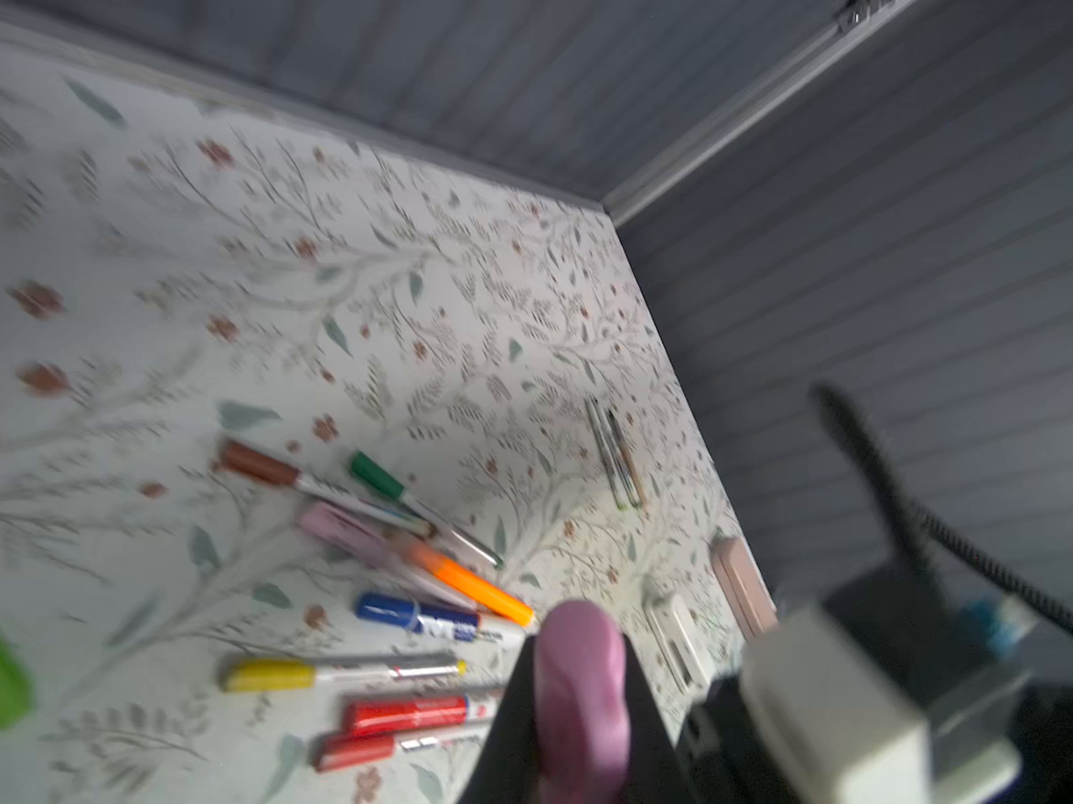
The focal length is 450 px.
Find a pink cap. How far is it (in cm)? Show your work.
Location: (579, 662)
Edge pixels: (534, 704), (624, 699)
Size in the image = sqrt((624 - 534)^2 + (704 - 699)^2) = 90 px
Real size ≈ 1.3 cm
Depth = focal length * real size / size in the image = 450 * 1.3 / 90 = 6.5 cm
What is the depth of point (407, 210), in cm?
43.4
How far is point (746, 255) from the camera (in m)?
0.760
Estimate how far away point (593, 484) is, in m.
0.511
